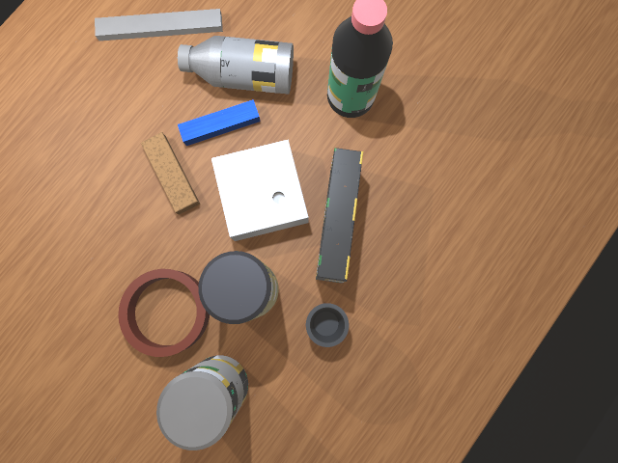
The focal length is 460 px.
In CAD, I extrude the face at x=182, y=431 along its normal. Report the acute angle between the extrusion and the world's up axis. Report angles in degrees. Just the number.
0
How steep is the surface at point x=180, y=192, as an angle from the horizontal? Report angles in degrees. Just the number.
0
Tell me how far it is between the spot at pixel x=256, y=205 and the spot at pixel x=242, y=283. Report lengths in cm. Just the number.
12.2
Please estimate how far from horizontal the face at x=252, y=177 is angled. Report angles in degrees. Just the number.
0
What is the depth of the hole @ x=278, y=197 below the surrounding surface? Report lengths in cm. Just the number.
0.7
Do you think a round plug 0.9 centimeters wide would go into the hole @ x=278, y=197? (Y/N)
Y
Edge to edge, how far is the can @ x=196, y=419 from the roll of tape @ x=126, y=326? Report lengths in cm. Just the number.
2.1
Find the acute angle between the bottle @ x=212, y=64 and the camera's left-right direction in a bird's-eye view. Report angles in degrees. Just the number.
6
